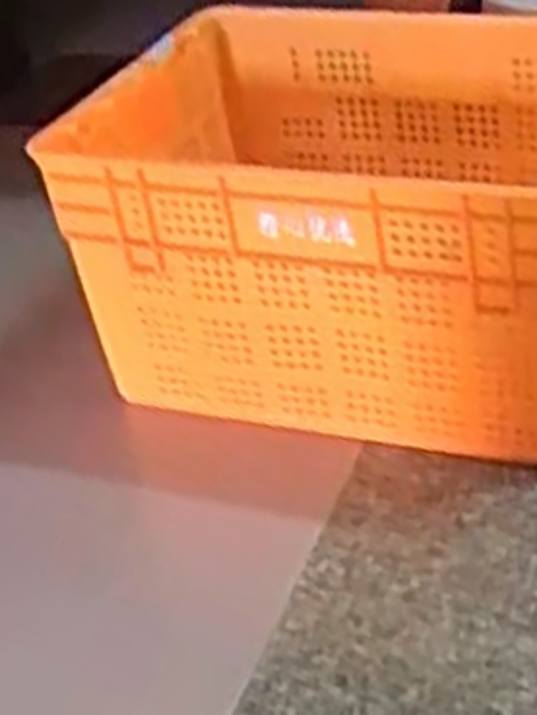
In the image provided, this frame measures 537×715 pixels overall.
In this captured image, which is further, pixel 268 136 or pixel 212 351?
pixel 268 136

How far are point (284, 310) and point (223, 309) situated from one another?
0.212ft

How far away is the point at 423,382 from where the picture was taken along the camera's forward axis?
1292 millimetres

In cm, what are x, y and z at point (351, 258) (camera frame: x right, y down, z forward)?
(7.7, -9.1, 123.5)

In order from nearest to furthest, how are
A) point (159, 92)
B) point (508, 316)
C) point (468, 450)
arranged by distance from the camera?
point (508, 316) < point (468, 450) < point (159, 92)

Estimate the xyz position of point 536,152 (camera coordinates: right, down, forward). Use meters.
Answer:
(0.295, -0.227, 1.469)

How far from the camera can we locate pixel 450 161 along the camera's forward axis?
155.0cm

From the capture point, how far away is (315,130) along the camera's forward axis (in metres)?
1.608

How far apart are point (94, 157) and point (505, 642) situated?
1.923 ft

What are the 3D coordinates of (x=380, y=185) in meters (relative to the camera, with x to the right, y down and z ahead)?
(0.097, -0.149, 1.158)

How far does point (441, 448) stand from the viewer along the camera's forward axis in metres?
1.338

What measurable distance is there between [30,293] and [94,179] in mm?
718

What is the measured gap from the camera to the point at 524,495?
1294 mm

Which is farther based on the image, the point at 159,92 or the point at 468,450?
the point at 159,92

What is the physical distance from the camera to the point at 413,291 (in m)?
1.228

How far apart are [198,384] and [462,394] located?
297 mm

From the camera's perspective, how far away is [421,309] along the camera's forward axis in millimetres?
1238

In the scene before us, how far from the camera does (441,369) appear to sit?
1271 millimetres

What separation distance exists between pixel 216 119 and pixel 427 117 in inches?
9.91

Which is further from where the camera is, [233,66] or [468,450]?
[233,66]

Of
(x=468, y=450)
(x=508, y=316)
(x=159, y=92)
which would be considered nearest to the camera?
(x=508, y=316)

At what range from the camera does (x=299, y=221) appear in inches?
48.50

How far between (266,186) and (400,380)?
233 millimetres
